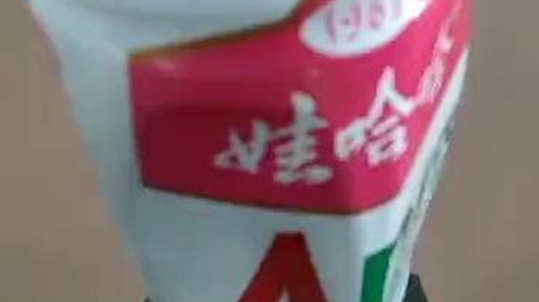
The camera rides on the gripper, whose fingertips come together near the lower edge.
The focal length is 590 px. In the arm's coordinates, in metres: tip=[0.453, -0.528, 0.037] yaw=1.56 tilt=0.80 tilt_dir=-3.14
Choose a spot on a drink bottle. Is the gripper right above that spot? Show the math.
Drink bottle: at (277, 86)
Spot straight below the gripper: (293, 300)
Offset right in the image ≈ 0.007 m, after correcting for the viewing angle (in raw pixels, the point is left of the landing spot)
Offset up in the image ≈ -0.019 m, after correcting for the viewing angle (in raw pixels, the point is above the landing spot)
Image right, in the arm's axes = (cos(yaw), sin(yaw)) = (cos(1.56), sin(1.56)) = (0.011, 1.000)
Image up, in the arm's axes = (-sin(yaw), cos(yaw)) = (-1.000, 0.011)
Move = offset right · image right + offset up · image up = 0.007 · (0.011, 1.000) + (-0.019) · (-1.000, 0.011) = (0.019, 0.007) m
New position = tip + move = (0.453, -0.528) + (0.019, 0.007) = (0.472, -0.521) m
Distance to move = √(0.019² + 0.007²) = 0.02025 m
Lined up (within 0.02 m)? 0.02025 ≥ 0.02, so no
